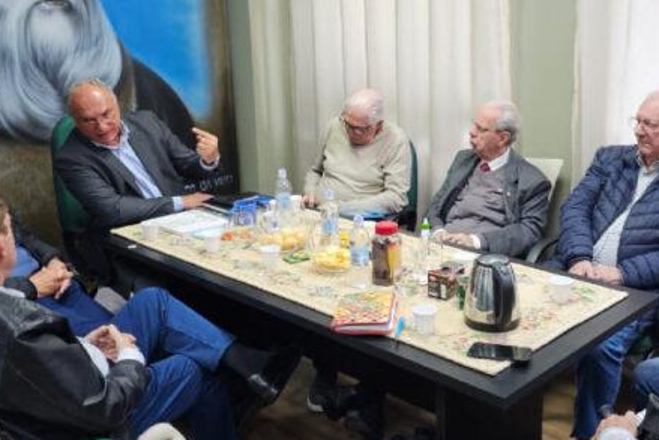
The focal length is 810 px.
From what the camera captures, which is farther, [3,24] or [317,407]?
[3,24]

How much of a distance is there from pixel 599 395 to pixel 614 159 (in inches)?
35.7

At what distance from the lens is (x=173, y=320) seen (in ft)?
8.32

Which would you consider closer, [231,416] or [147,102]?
[231,416]

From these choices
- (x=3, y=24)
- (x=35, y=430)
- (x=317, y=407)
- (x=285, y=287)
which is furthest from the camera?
(x=3, y=24)

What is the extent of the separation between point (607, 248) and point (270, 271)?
4.01ft

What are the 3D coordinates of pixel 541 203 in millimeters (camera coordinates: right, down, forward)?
(838, -65, 3129)

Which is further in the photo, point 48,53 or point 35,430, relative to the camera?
point 48,53

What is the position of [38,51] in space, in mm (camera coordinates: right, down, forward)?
(-1327, -774, 3855)

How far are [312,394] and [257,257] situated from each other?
0.71 meters

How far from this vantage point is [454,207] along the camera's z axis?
10.8ft

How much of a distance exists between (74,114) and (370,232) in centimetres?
142

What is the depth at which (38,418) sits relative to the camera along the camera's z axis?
5.94 feet

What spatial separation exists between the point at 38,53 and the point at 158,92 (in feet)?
2.07

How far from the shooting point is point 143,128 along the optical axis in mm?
3650

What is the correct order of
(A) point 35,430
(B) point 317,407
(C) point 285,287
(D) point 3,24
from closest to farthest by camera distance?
(A) point 35,430
(C) point 285,287
(B) point 317,407
(D) point 3,24

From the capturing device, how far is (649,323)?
8.47 feet

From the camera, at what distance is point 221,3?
14.8ft

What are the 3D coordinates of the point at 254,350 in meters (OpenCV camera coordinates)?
(-0.23, 0.41, 2.56)

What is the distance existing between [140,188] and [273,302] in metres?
1.37

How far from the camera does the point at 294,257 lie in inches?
104

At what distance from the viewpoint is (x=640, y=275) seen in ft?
8.54

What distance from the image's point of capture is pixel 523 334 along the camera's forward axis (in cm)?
197
